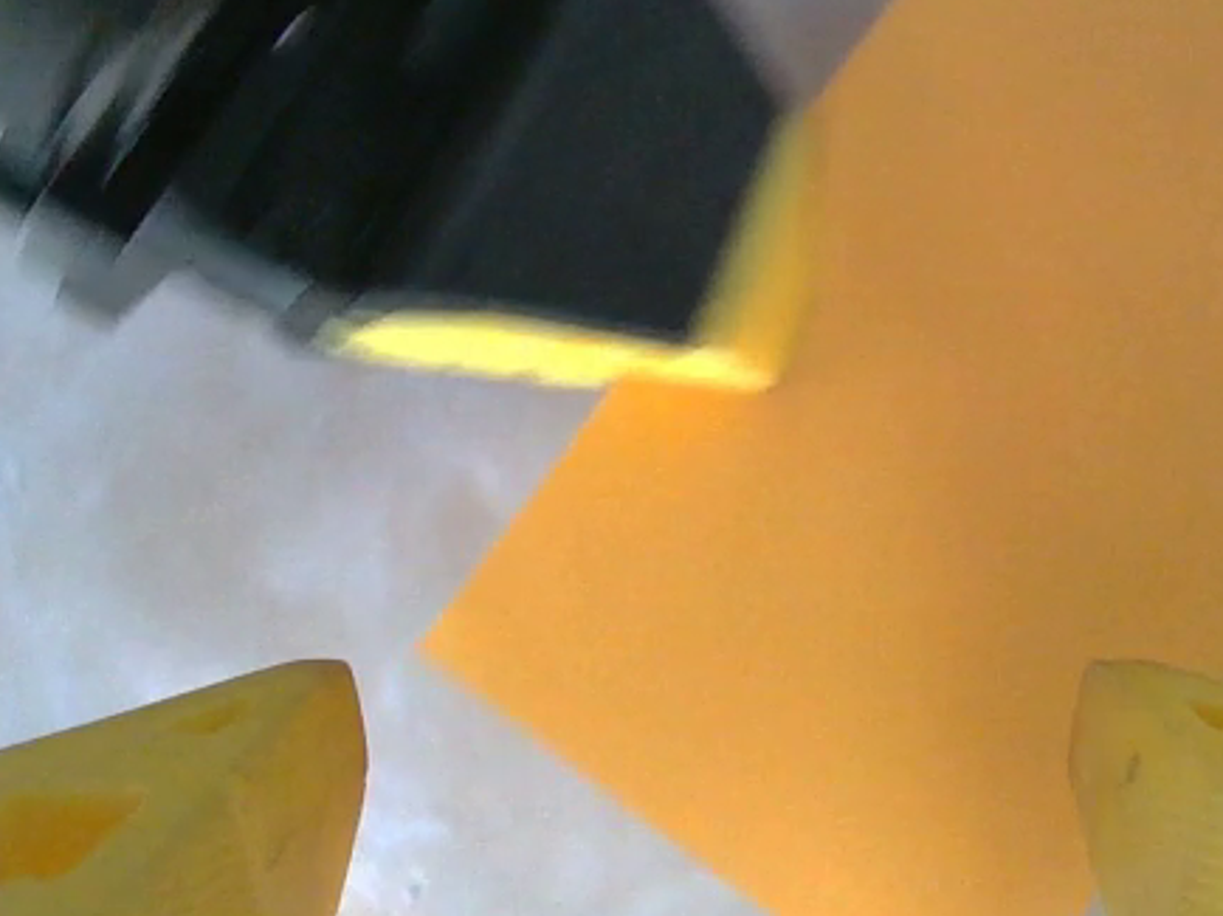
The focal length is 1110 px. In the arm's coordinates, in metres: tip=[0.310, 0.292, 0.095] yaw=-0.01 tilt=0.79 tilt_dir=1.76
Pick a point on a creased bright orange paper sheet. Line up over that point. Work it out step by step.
Creased bright orange paper sheet: at (1199, 119)
Spot straight below the gripper: (824, 692)
Error right in the picture ≈ 0.066 m
Error up in the picture ≈ 0.090 m
Picture right, in the arm's axes = (cos(yaw), sin(yaw)) = (cos(-0.01), sin(-0.01)) = (1.000, -0.010)
Picture up, in the arm's axes = (-sin(yaw), cos(yaw)) = (0.010, 1.000)
Move = error right × picture right + error up × picture up = 0.066 × (1.000, -0.010) + 0.090 × (0.010, 1.000) = (0.067, 0.089) m
Goal = tip + move = (0.310, 0.292) + (0.067, 0.089) = (0.377, 0.381) m
Distance to move = √(0.067² + 0.089²) = 0.111 m
Lined up before the move (within 0.02 m)? 0.111 ≥ 0.02, so no
